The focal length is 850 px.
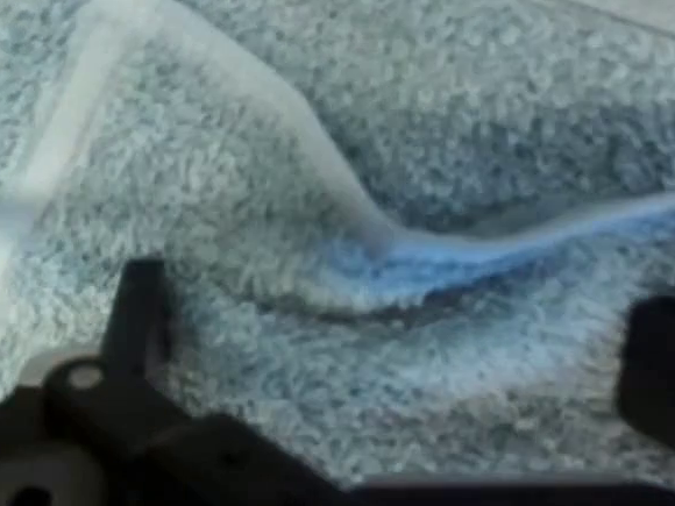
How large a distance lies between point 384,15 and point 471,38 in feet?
0.050

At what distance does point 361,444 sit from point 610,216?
6.0 centimetres

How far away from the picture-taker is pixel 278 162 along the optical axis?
150mm

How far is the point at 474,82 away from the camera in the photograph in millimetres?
142

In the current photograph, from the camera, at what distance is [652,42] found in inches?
5.44

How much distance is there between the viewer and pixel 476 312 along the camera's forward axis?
15.2cm

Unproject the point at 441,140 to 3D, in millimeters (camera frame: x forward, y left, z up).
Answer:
(146, -17, 19)

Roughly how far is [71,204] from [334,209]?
51 mm

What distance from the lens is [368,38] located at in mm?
145

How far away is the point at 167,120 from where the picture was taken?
0.152 metres

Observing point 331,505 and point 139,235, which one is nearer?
point 331,505

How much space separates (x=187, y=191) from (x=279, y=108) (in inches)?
0.91

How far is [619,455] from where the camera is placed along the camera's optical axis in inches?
6.13

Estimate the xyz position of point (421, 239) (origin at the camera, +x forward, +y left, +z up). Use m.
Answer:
(0.149, -0.014, 0.003)

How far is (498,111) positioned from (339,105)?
1.05 inches

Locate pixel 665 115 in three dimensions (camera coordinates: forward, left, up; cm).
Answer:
(14.0, -5.2, 2.2)

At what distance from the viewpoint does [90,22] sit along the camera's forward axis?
0.496ft

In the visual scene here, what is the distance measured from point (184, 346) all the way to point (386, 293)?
0.131ft

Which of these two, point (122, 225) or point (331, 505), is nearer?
point (331, 505)

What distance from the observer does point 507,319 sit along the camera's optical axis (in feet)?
0.496
